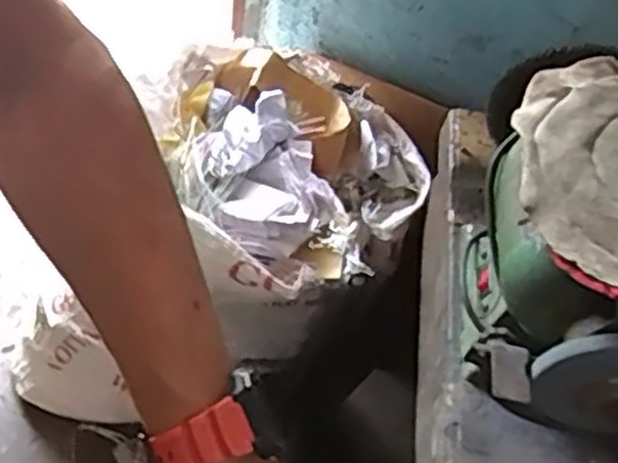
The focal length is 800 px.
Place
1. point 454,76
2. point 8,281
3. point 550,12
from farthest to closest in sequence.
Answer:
point 8,281 > point 454,76 > point 550,12

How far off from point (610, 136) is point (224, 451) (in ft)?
1.159

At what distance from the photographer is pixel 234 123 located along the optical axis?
93.1cm

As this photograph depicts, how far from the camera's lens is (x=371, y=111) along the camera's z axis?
100.9cm

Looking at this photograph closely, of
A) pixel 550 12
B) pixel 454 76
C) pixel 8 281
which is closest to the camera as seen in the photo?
pixel 550 12

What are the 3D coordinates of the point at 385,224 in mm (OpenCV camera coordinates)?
(87, -10, 930)

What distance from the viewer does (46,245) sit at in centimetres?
37.1

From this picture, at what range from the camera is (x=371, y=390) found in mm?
1384

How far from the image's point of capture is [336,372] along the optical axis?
1417mm

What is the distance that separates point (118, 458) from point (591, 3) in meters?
0.975

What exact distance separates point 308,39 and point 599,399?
28.61 inches

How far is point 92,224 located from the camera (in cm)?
35.3

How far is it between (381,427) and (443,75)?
2.090ft

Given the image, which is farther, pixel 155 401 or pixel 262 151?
pixel 262 151

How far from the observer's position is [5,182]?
0.365 meters

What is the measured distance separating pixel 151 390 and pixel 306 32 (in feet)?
2.800

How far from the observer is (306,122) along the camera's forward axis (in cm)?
96.2

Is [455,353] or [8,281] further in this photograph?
[8,281]

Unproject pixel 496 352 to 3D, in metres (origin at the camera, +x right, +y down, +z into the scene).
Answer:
(0.126, 0.081, 0.560)

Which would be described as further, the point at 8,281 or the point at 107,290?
the point at 8,281

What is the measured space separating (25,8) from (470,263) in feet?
1.651

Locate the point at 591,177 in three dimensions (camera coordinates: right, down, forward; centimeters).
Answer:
(18.6, -3.7, 54.0)

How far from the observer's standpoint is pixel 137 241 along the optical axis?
36.1 centimetres
